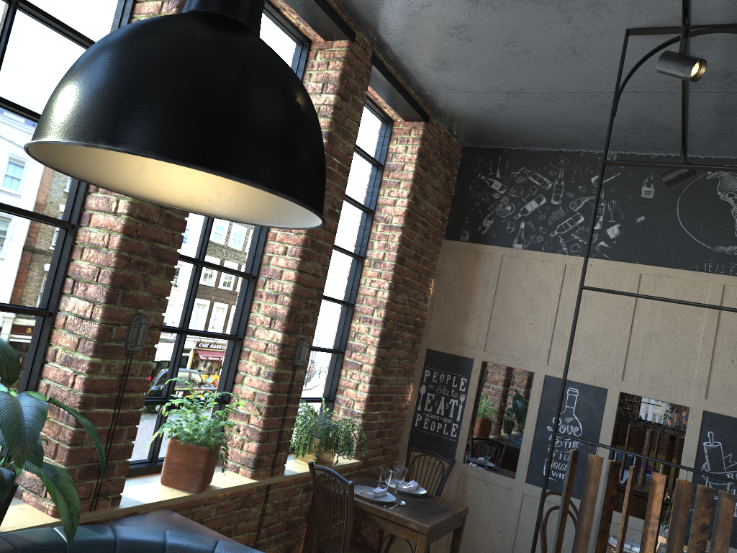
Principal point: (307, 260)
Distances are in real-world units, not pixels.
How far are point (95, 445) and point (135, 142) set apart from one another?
1560 mm

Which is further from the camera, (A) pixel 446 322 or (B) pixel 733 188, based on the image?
(A) pixel 446 322

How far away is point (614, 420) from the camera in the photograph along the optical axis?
4.25 metres

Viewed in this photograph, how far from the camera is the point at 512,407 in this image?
181 inches

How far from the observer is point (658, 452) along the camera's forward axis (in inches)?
161

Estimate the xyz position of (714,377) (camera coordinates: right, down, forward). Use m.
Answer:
(2.58, 0.75, 4.03)

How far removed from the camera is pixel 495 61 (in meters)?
3.59

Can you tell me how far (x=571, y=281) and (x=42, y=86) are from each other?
3.73 m

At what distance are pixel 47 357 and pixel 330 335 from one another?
2.27m

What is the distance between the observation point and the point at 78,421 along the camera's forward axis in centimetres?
226

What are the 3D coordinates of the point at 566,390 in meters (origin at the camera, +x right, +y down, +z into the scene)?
(1.81, 0.91, 4.44)

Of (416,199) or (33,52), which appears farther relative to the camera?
(416,199)

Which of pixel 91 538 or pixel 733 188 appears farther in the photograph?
pixel 733 188

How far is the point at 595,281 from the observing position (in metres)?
4.48

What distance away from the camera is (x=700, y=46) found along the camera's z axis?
299 cm

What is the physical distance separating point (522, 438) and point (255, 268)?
244cm

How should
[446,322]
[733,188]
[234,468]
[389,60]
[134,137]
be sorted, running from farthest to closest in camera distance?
[446,322] → [733,188] → [389,60] → [234,468] → [134,137]

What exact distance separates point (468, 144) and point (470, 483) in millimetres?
2620

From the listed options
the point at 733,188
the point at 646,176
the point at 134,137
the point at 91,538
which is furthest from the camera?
the point at 646,176

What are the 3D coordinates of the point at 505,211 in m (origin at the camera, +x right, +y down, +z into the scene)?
(1.53, -0.38, 4.91)

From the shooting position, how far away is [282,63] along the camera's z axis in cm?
104

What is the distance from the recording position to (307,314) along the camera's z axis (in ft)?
11.4

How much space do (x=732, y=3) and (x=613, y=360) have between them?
2.46 m
